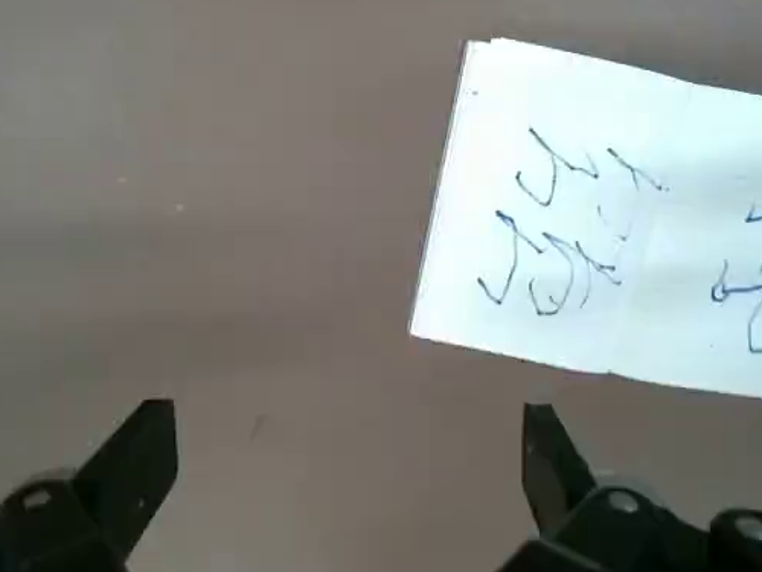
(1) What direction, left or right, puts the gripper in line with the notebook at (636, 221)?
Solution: Right
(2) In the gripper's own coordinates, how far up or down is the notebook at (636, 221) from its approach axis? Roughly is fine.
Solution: Up: 17mm
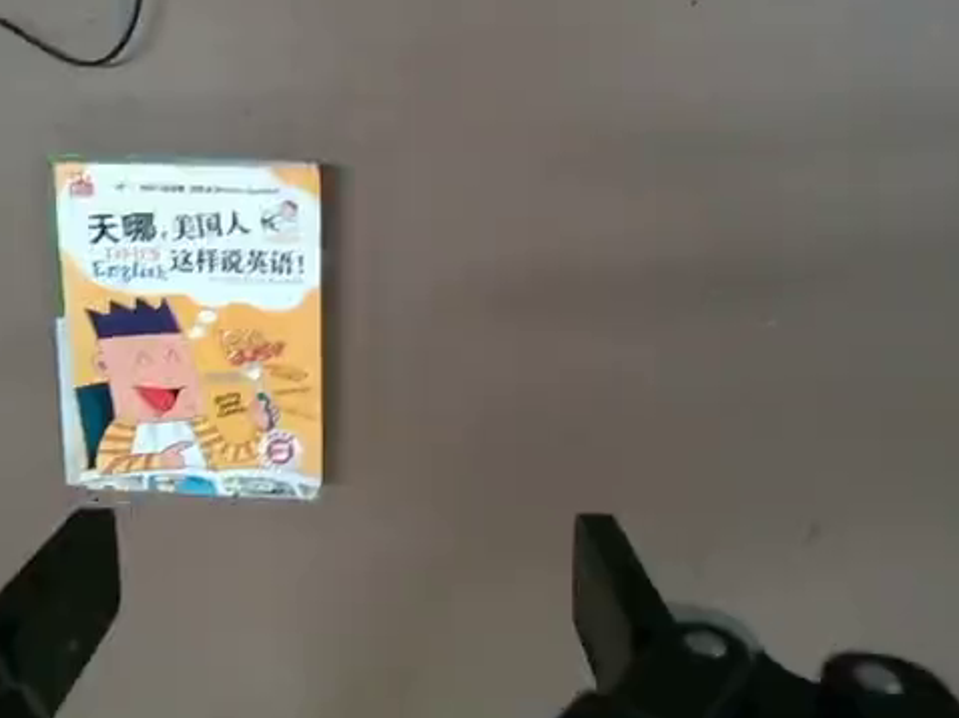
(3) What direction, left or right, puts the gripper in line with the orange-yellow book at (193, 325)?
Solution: Left
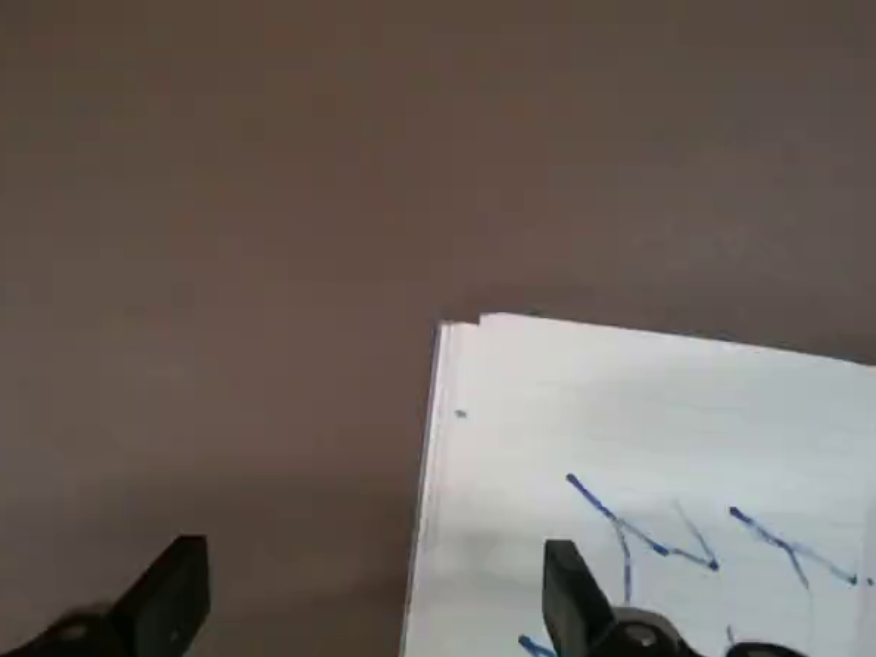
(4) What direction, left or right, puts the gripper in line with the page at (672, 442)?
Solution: Right
